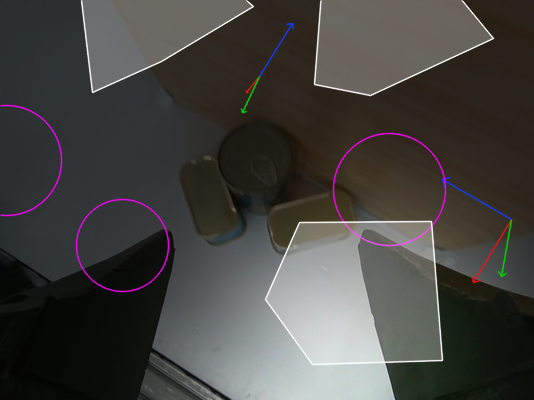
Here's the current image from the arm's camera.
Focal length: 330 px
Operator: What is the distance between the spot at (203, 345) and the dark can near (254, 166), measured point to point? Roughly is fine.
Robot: About 22 cm
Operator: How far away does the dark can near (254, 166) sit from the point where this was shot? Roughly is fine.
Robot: About 32 cm
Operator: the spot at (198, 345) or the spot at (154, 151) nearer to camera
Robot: The spot at (198, 345)
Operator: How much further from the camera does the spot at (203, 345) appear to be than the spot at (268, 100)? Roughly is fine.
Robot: About 8 cm
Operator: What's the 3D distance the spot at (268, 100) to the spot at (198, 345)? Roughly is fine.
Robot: About 28 cm
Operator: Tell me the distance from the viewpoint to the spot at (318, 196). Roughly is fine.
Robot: About 36 cm
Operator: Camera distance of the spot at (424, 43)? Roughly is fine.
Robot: About 16 cm
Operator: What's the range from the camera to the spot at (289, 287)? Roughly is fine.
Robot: About 39 cm
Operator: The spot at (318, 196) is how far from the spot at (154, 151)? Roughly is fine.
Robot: About 23 cm
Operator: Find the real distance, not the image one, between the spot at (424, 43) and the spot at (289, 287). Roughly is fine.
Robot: About 30 cm
